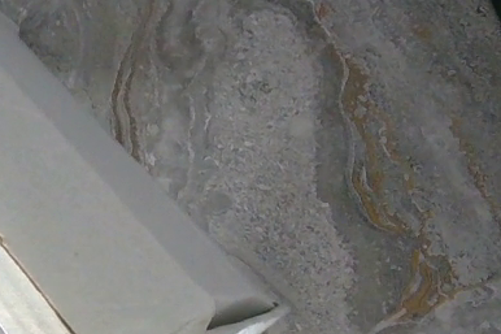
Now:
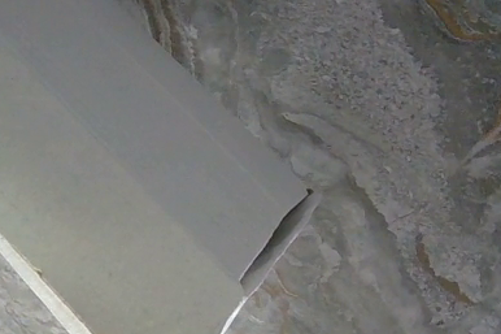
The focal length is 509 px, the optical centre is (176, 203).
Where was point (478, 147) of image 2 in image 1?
[381, 326]
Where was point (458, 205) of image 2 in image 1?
out of view
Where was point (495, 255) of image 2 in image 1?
out of view
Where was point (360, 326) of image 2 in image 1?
out of view
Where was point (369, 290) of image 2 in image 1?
out of view
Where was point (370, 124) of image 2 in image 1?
[290, 281]
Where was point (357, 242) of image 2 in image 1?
out of view
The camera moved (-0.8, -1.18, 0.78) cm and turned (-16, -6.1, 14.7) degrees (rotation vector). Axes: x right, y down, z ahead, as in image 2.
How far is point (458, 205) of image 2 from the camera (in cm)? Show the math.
In image 1: out of view, so can't triangulate
Depth by eye ≈ 21.9 cm
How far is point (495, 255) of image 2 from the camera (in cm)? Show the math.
In image 1: out of view, so can't triangulate
Depth by eye ≈ 21.9 cm
